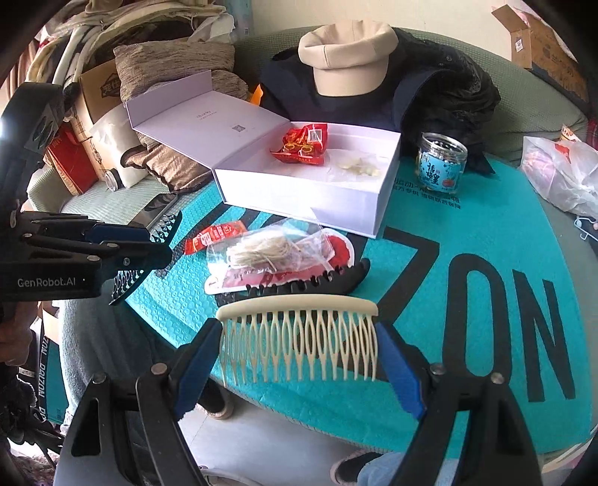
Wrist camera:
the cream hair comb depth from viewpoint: 106 mm
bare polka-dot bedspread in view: N
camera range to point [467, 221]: 244 mm
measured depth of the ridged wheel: not visible
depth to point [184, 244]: 266 mm
